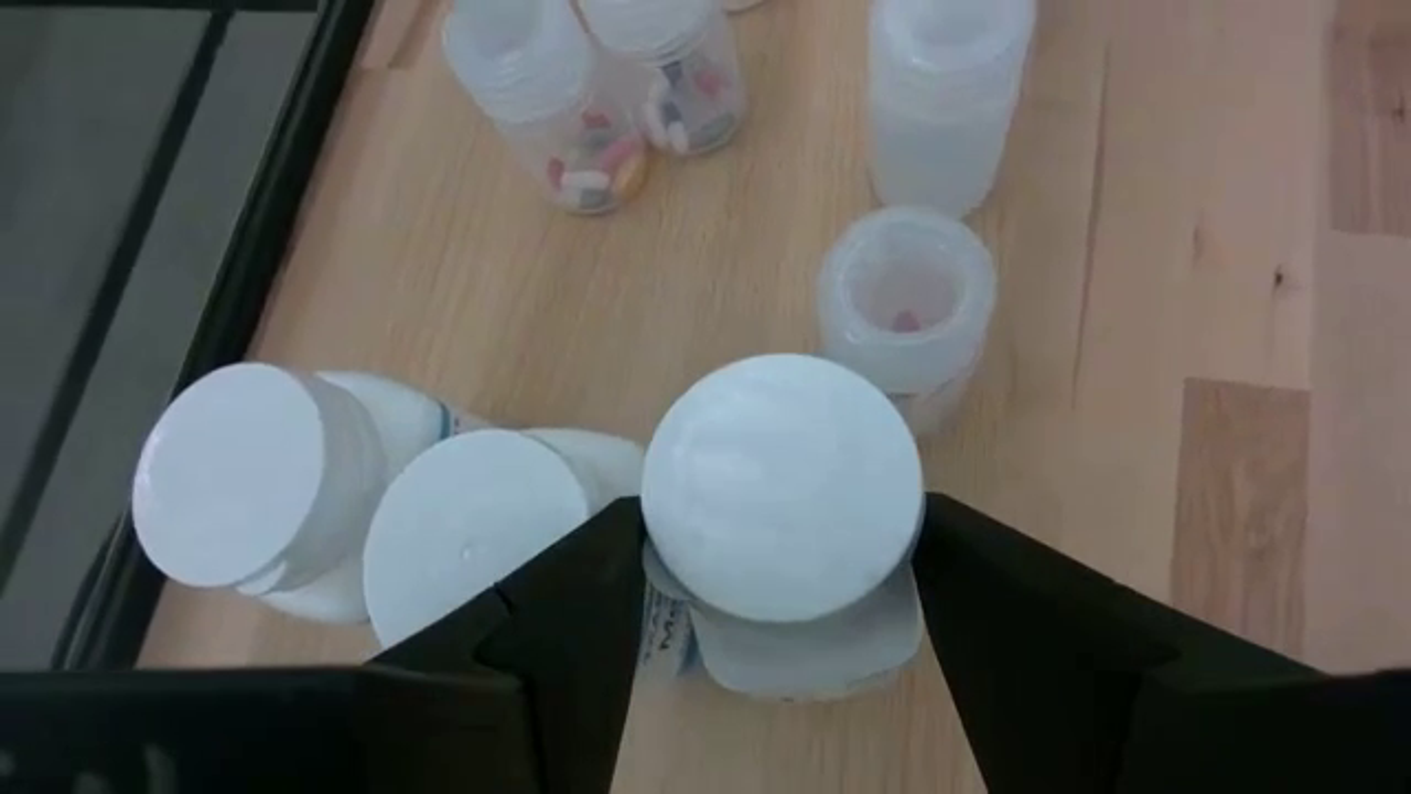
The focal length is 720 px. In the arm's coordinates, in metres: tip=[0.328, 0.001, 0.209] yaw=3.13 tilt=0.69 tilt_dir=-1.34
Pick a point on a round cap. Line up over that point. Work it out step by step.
Round cap: at (781, 481)
Where the gripper would land: (778, 529)
Gap right in the picture ~ 0.003 m
Gap up in the picture ~ 0.004 m
Picture right, in the arm's axes = (cos(yaw), sin(yaw)) = (cos(3.13), sin(3.13)) = (-1.000, 0.012)
Picture up, in the arm's axes = (-sin(yaw), cos(yaw)) = (-0.012, -1.000)
Move = gap right * picture right + gap up * picture up = 0.003 * (-1.000, 0.012) + 0.004 * (-0.012, -1.000) = (-0.003, -0.004) m
New position = tip + move = (0.328, 0.001) + (-0.003, -0.004) = (0.325, -0.003) m
Distance to move = sqrt((-0.003)**2 + (-0.004)**2) = 0.005 m
Already lined up (within 0.02 m)? 0.005 < 0.02, so yes
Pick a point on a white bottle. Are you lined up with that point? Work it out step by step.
White bottle: at (276, 451)
Where the gripper would land: (778, 529)
Gap right in the picture ~ -0.083 m
Gap up in the picture ~ 0.014 m
Picture right, in the arm's axes = (cos(yaw), sin(yaw)) = (cos(3.13), sin(3.13)) = (-1.000, 0.012)
Picture up, in the arm's axes = (-sin(yaw), cos(yaw)) = (-0.012, -1.000)
Move = gap right * picture right + gap up * picture up = -0.083 * (-1.000, 0.012) + 0.014 * (-0.012, -1.000) = (0.083, -0.015) m
New position = tip + move = (0.328, 0.001) + (0.083, -0.015) = (0.411, -0.014) m
Distance to move = sqrt(0.083**2 + (-0.015)**2) = 0.084 m
Lined up (within 0.02 m)? 0.084 >= 0.02, so no
